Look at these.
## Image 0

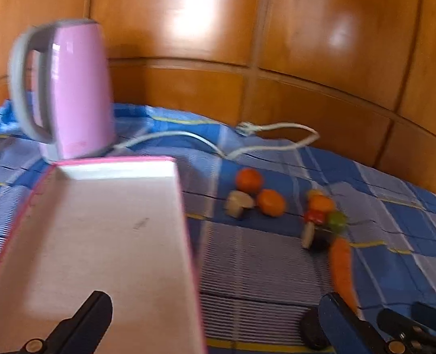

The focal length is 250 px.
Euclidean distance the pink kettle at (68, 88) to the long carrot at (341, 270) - 0.437 m.
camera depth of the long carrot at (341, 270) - 0.233 m.
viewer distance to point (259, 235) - 0.290 m.
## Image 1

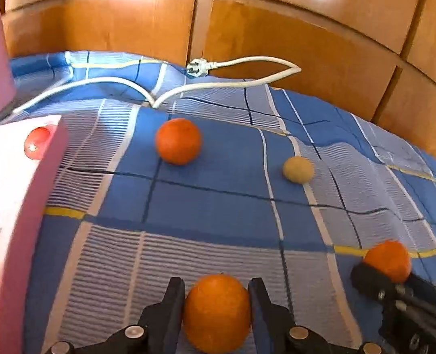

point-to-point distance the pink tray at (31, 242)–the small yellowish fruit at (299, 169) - 0.217 m.
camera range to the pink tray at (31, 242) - 0.112 m.
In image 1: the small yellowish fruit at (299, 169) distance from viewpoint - 0.219 m.
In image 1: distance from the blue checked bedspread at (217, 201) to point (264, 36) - 0.322 m.
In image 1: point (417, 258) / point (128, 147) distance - 0.305 m.
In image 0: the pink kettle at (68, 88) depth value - 0.308 m.
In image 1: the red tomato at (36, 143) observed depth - 0.167 m.
